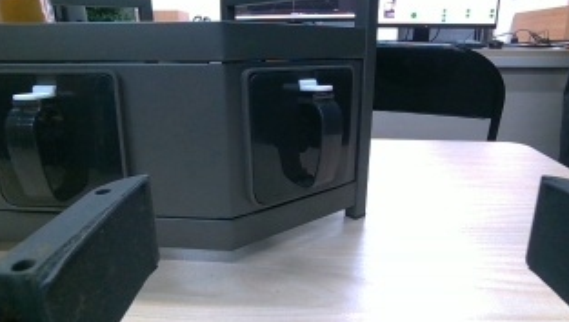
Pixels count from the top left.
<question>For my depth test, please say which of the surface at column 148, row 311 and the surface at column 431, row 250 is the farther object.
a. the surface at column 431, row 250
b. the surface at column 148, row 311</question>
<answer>a.</answer>
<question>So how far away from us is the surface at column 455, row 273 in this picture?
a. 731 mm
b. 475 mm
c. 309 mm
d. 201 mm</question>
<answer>d.</answer>
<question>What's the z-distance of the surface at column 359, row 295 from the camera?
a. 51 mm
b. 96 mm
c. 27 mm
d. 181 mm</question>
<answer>d.</answer>
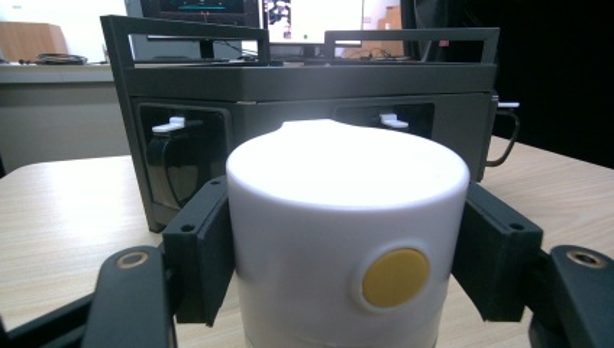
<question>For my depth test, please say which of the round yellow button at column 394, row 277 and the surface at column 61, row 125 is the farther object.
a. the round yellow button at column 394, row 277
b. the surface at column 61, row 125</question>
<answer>b.</answer>
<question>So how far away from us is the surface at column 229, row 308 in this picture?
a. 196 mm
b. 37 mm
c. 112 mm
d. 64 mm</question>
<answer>a.</answer>
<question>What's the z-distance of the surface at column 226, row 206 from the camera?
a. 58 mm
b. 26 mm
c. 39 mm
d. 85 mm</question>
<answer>d.</answer>
